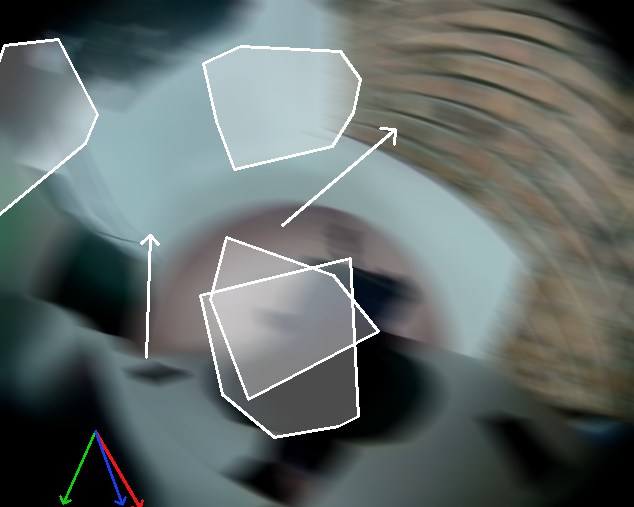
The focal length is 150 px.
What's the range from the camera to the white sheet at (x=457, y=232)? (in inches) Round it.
7 inches

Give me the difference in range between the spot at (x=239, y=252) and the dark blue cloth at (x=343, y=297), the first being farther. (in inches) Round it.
3 inches

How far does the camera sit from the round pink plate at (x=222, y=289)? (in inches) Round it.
6 inches

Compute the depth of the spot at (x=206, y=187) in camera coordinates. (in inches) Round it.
12 inches

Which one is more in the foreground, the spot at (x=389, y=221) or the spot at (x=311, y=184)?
the spot at (x=389, y=221)

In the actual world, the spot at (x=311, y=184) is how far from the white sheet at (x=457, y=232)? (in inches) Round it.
10 inches

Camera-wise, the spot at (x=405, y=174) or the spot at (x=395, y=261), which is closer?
the spot at (x=395, y=261)

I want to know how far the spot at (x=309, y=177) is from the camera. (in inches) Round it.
11 inches

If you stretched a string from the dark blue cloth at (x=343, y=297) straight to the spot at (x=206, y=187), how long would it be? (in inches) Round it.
15 inches

